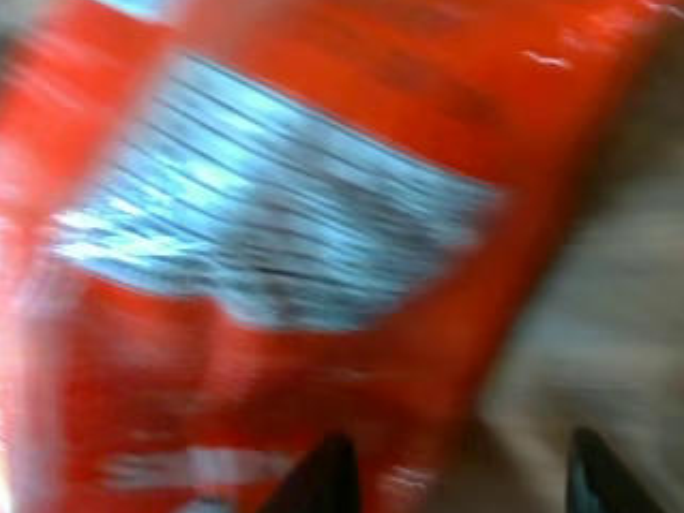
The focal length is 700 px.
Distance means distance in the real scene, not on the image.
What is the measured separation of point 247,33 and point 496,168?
42 mm

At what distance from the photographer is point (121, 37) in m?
0.125

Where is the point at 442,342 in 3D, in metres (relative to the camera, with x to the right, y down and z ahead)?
(0.016, 0.014, 0.112)

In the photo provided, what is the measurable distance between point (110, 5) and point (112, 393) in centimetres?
6.8

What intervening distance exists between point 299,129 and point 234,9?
2.6 cm

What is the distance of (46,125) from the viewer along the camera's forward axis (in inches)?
5.19

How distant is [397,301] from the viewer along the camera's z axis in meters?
0.107

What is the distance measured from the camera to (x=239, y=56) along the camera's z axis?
0.338ft

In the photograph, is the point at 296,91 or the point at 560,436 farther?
the point at 560,436

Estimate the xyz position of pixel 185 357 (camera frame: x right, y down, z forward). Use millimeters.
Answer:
(-24, 16, 117)

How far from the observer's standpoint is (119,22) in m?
0.127

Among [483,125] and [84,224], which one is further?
[84,224]

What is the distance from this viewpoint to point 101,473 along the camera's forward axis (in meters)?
0.127

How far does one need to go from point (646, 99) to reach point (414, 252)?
0.042 meters

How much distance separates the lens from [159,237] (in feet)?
0.366

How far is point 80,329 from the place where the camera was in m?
0.126

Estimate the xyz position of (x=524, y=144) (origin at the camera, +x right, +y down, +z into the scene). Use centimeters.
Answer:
(2.5, -1.5, 9.2)

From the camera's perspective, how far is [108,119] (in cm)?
12.1

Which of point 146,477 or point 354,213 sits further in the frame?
point 146,477

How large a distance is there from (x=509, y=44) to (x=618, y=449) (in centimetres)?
7.0

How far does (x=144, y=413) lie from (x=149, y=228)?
0.032 m
